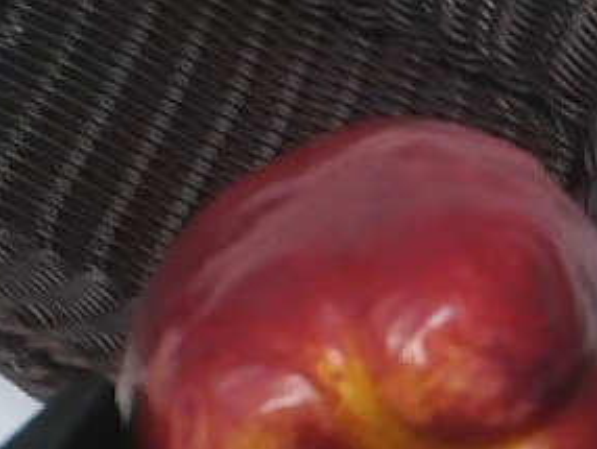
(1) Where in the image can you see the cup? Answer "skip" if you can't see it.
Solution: skip
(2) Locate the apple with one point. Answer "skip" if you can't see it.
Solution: x=406, y=431
